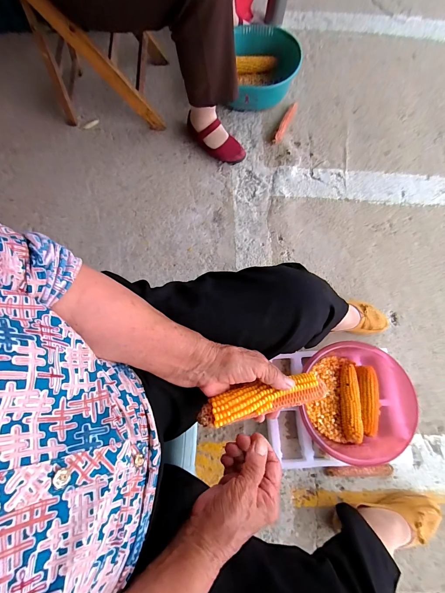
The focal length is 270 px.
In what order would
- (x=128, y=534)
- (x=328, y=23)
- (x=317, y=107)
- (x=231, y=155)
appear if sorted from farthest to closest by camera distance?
(x=328, y=23), (x=317, y=107), (x=231, y=155), (x=128, y=534)

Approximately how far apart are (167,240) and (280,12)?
3.897 feet

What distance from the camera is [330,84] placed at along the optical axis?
104.9 cm

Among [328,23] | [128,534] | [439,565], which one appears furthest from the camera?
[328,23]

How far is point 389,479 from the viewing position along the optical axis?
2.150ft

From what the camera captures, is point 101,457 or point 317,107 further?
point 317,107

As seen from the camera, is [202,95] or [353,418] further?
[202,95]

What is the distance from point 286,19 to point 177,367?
5.364ft

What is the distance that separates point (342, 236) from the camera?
842mm

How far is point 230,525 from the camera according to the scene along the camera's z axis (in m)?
0.256

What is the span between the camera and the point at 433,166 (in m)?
0.944

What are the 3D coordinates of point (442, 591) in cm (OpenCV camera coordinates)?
(49.2, 66.0, 59.5)

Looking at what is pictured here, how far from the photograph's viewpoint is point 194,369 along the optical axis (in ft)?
0.990

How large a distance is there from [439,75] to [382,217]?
0.790 meters

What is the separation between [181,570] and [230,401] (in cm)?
14.9

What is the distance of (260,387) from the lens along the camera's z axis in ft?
1.072

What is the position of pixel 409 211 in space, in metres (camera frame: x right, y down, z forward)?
(0.618, -0.281, 0.881)

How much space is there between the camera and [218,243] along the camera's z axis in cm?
84.4

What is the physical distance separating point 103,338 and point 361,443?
24.78 inches

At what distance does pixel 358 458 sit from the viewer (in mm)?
572

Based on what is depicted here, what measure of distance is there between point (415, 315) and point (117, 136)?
1.152 metres

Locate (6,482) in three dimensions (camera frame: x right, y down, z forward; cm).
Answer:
(-13.3, 11.5, 16.4)
